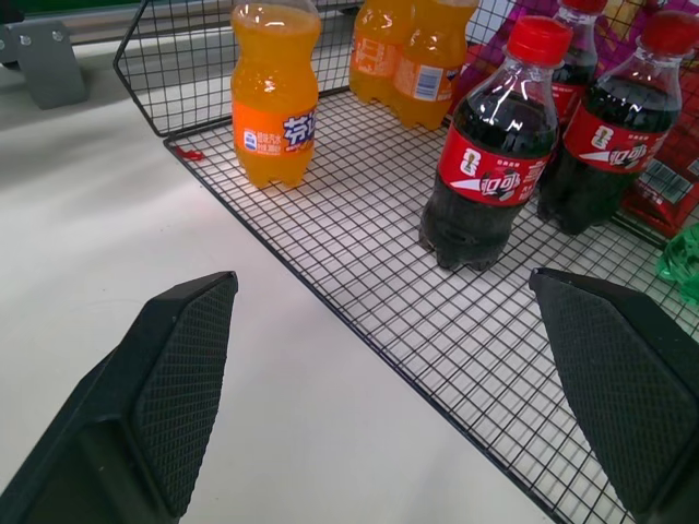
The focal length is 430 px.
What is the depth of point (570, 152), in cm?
31.2
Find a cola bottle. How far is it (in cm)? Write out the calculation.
Location: (486, 149)
Edge pixels: (440, 265), (555, 21)
Apparent span = √((555 - 440)² + (265 - 21)²) = 270 px
Actual span ≈ 15.6 cm
Depth = focal length × actual span / apparent span = 430 × 15.6 / 270 = 24.8 cm
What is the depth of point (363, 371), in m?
0.243
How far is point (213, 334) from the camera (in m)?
0.085
